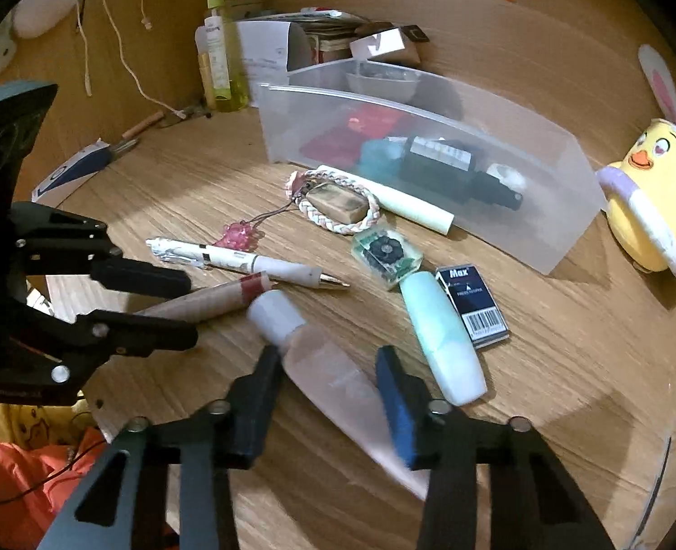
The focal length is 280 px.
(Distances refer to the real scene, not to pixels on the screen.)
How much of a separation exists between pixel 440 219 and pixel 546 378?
0.394ft

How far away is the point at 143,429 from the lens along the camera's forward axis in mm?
56

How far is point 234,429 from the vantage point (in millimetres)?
66

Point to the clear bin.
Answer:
(422, 135)

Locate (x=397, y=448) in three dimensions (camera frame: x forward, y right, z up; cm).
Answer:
(7.3, 1.9, -5.3)

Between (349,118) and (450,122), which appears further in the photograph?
(349,118)

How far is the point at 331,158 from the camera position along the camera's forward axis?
20.5cm

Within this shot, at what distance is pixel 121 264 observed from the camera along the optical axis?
11.4 cm

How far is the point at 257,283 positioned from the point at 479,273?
13.3 cm

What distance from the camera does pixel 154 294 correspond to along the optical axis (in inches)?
5.20

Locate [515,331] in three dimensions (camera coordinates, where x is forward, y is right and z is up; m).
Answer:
(0.137, 0.104, -0.032)

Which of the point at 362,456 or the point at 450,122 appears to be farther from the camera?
the point at 450,122

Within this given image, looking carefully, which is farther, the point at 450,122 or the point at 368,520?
the point at 450,122

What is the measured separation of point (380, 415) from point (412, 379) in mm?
20

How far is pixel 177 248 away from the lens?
0.522 ft

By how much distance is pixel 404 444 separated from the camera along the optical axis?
6.9 cm

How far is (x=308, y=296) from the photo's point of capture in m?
0.150

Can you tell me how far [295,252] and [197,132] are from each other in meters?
0.270
